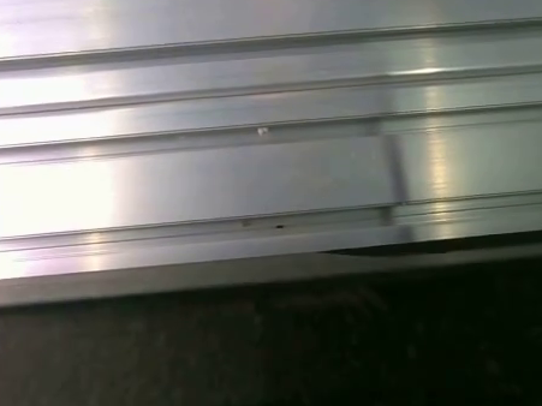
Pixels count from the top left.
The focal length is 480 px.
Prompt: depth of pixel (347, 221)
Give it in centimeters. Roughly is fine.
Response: 22 centimeters

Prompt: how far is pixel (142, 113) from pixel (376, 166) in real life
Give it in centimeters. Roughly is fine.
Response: 11 centimeters

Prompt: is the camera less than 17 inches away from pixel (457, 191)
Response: Yes

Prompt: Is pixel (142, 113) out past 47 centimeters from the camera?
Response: No

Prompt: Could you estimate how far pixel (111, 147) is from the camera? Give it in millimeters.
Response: 220 millimeters

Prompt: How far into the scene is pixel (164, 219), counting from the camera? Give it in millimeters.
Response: 219 millimeters

